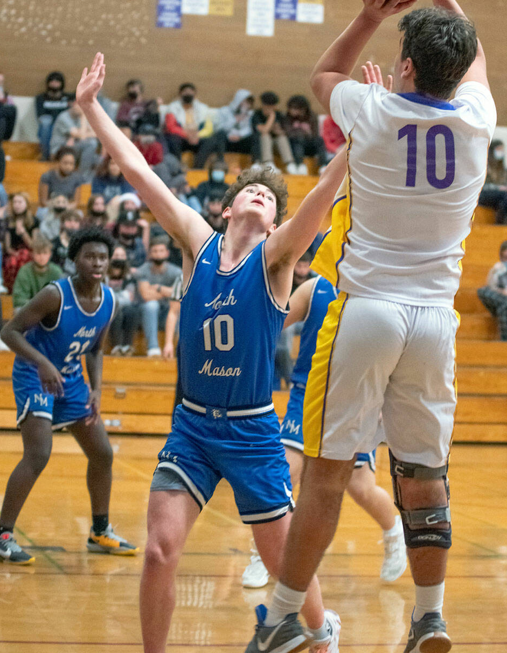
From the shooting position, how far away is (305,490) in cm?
319

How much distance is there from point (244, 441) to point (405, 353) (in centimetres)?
84

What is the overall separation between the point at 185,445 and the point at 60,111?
1158 cm

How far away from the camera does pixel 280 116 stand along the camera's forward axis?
49.5ft

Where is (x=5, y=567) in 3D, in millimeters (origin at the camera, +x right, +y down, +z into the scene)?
(-1327, 1291, 5631)

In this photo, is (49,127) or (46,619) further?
(49,127)

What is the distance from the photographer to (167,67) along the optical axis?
15.7m

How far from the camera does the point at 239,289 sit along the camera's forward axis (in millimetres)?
3727

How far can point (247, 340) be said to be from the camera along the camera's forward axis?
3699 millimetres

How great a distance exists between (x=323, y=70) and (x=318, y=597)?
190cm

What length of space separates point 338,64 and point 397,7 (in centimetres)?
25

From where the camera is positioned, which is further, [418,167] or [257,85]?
[257,85]

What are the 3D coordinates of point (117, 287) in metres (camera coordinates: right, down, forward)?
(-1.47, -0.42, 11.31)

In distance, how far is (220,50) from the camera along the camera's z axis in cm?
1586

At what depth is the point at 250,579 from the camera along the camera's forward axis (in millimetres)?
5503

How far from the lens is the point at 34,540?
6.30 m

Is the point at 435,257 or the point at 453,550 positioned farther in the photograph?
the point at 453,550

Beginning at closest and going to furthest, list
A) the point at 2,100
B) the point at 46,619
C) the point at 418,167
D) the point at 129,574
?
the point at 418,167 < the point at 46,619 < the point at 129,574 < the point at 2,100

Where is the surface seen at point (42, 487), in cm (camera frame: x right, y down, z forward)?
(-160, 122, 797)

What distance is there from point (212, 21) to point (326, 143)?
2.58 metres

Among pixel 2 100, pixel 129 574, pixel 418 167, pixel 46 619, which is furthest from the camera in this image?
pixel 2 100

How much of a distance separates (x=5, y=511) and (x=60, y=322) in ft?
3.51

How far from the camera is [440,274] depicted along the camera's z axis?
3133mm
